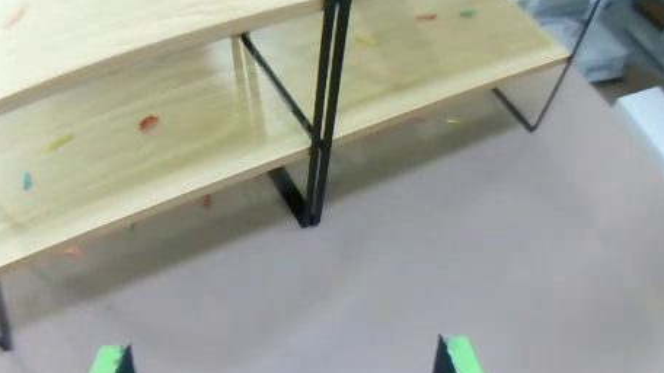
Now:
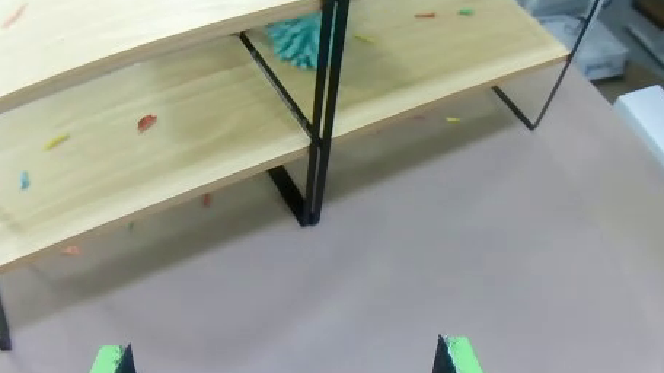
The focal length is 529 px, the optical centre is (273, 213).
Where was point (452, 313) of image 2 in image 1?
[452, 314]
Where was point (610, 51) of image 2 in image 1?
[611, 53]
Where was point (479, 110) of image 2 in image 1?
[479, 111]
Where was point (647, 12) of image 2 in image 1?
[647, 14]
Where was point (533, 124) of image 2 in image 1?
[533, 126]
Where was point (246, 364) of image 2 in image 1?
[247, 365]
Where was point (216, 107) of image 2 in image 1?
[217, 108]
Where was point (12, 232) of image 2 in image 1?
[14, 232]
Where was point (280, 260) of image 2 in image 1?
[281, 260]
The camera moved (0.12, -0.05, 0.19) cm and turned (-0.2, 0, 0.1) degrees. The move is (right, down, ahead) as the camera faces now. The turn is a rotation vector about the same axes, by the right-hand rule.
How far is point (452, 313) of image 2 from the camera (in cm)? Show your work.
Match in image 1: (452, 314)
Lens distortion: too large to triangulate
Estimated depth ~ 60.7 cm
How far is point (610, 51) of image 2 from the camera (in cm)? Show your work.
Match in image 1: (611, 53)
Lens distortion: too large to triangulate
Estimated depth ~ 168.8 cm
